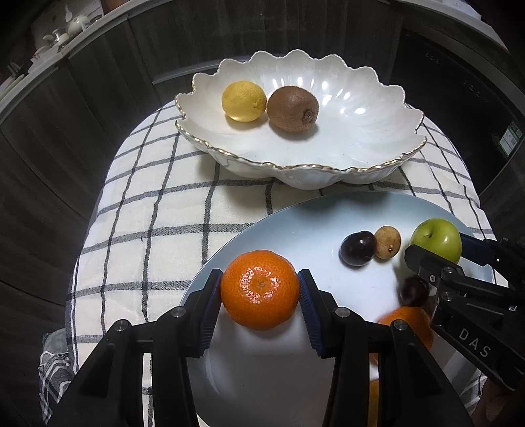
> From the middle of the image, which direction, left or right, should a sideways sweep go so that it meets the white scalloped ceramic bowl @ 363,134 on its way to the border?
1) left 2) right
2)
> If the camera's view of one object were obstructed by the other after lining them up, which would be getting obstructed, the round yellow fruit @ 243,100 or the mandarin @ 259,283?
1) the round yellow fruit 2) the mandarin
1)
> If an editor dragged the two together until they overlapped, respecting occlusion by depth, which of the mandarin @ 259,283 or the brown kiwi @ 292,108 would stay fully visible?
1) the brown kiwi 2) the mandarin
2)
